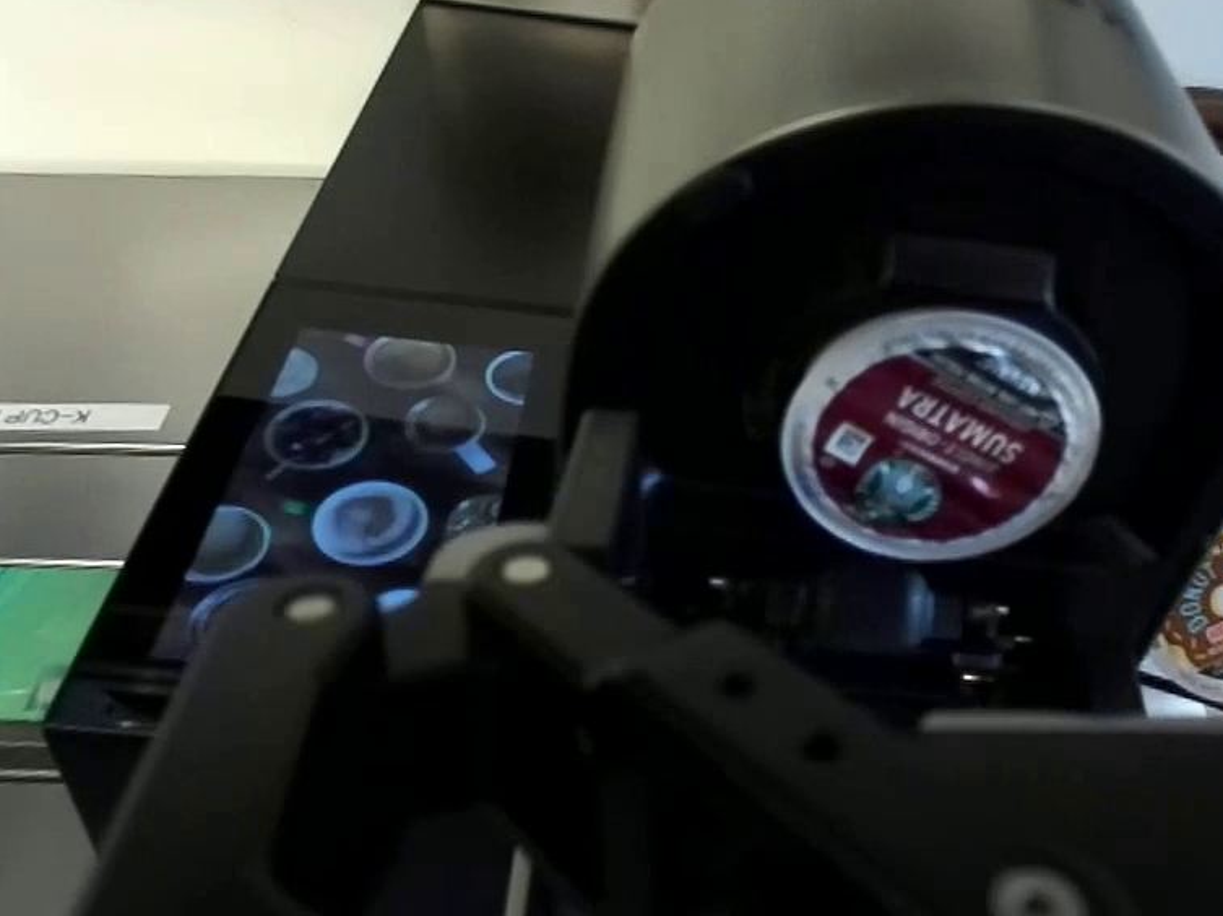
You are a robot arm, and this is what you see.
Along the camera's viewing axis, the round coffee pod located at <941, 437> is 188 millimeters out.
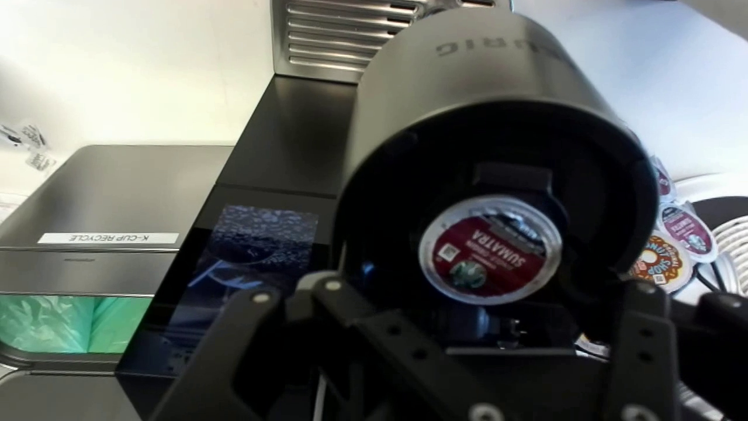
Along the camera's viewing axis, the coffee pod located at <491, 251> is 151 millimeters out.
